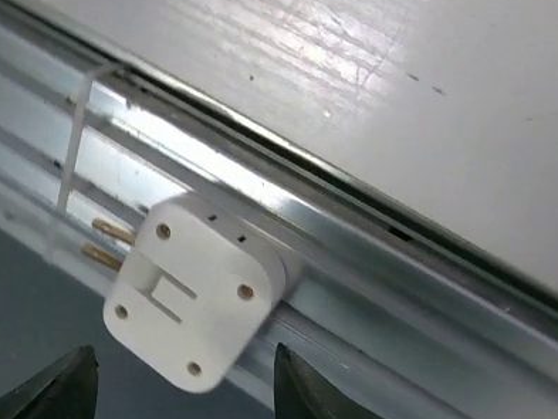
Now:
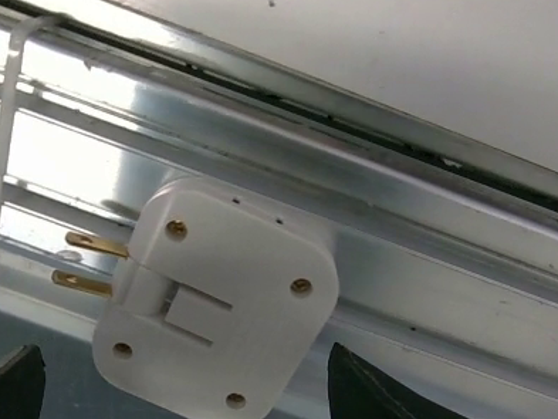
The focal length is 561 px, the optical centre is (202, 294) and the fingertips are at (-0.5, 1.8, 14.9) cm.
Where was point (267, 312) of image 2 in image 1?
[220, 306]
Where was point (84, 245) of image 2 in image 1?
[105, 230]
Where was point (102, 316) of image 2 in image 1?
[113, 284]
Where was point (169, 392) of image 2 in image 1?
[149, 352]
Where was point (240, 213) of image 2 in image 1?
[207, 227]
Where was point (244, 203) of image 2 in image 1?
[219, 220]
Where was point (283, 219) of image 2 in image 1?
[246, 236]
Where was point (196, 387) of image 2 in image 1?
[168, 352]
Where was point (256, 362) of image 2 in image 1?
[210, 343]
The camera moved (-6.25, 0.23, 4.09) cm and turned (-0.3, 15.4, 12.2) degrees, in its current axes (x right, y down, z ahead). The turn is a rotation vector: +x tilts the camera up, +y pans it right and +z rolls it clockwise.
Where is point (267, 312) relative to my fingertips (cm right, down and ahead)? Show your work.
In image 1: (220, 306)
Lens distortion: small
With the camera's turn undone = (220, 306) rotated by (0.3, -15.4, -12.2) degrees = (70, 316)
Parallax in x = 70 - 267 = -197 px
Pixels from centre = 70 - 202 = -132 px
Depth = (focal length * move right - pixels from centre * move ahead) / parallax = (561 * (-6.25) - (-132) * 4.09) / (-197) = (-3506.25 - (-539.88)) / (-197) = -2966.37 / (-197) = 15.1 cm
Right of the camera = (x - centre x) * depth / focal length = (267 - 202) * 15.1 / 561 = 1.7 cm
Down from the camera = (y - centre y) * depth / focal length = (312 - 294) * 15.1 / 561 = 0.5 cm
Offset = (right, down, depth) - fingertips = (1.7, 0.5, 15.1) - (-0.5, 1.8, 14.9) = (2.2, -1.3, 0.2) cm
Between the fingers? maybe
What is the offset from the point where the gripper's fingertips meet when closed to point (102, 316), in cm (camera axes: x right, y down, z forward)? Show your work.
In image 1: (113, 284)
Lens distortion: small
With the camera's turn undone = (113, 284) rotated by (0.3, -15.4, -12.2) degrees = (-52, 318)
Parallax in x = -52 - 102 = -154 px
Pixels from centre = -52 - 202 = -254 px
Depth = (focal length * move right - pixels from centre * move ahead) / parallax = (561 * (-6.25) - (-254) * 4.09) / (-154) = (-3506.25 - (-1038.86)) / (-154) = -2467.39 / (-154) = 16.0 cm
Right of the camera = (x - centre x) * depth / focal length = (102 - 202) * 16.0 / 561 = -2.9 cm
Down from the camera = (y - centre y) * depth / focal length = (316 - 294) * 16.0 / 561 = 0.6 cm
Offset = (right, down, depth) - fingertips = (-2.9, 0.6, 16.0) - (-0.5, 1.8, 14.9) = (-2.4, -1.2, 1.1) cm
Between the fingers? no
